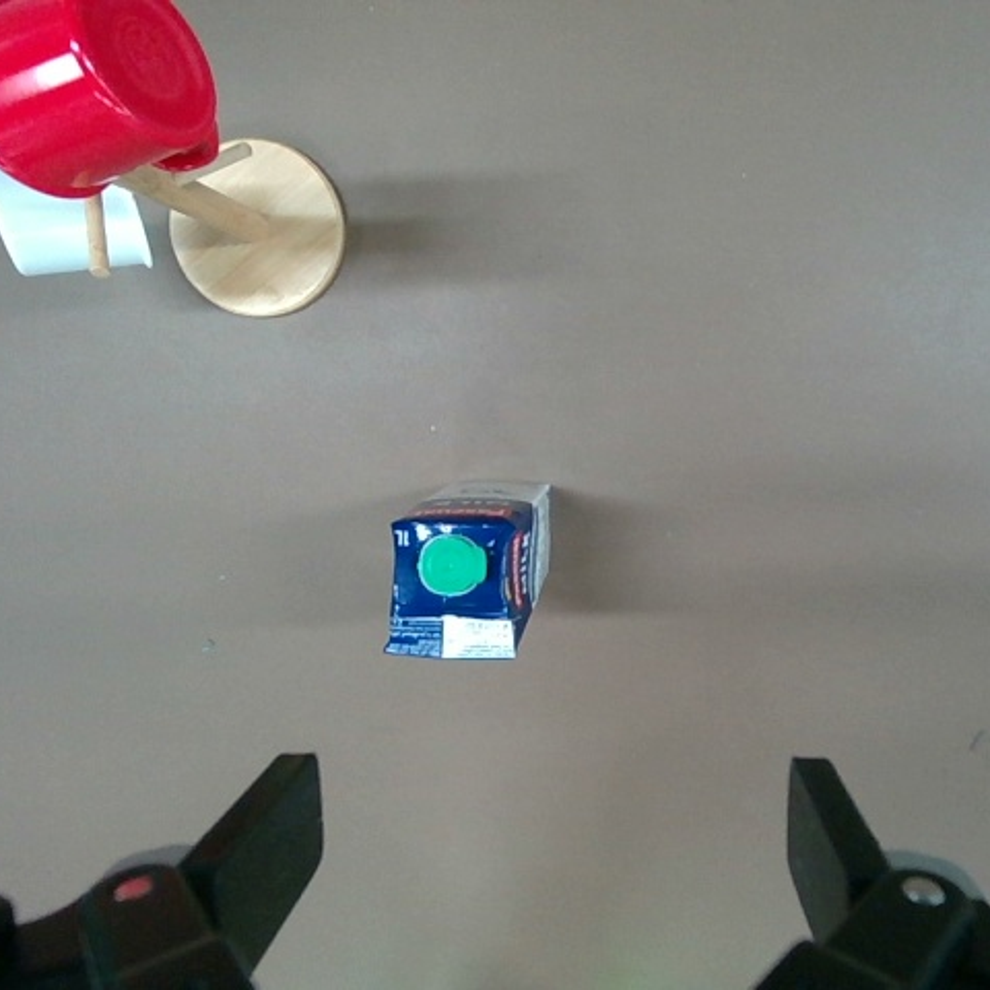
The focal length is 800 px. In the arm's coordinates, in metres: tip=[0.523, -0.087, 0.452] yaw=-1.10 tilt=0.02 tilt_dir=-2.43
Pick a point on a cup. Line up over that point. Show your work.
Cup: pixel (42, 227)
Spot straight below the gripper: (589, 520)
Gap right in the image ≈ -0.286 m
Gap up in the image ≈ 0.188 m
Image right, in the arm's axes = (cos(yaw), sin(yaw)) = (cos(-1.10), sin(-1.10)) = (0.454, -0.891)
Image up, in the arm's axes = (-sin(yaw), cos(yaw)) = (0.891, 0.454)
Move = gap right · image right + gap up · image up = -0.286 · (0.454, -0.891) + 0.188 · (0.891, 0.454) = (0.038, 0.340) m
Goal = tip + move = (0.523, -0.087) + (0.038, 0.340) = (0.561, 0.253) m
Length of the move = √(0.038² + 0.340²) = 0.342 m
Lined up before moving (within 0.02 m)? 0.342 ≥ 0.02, so no
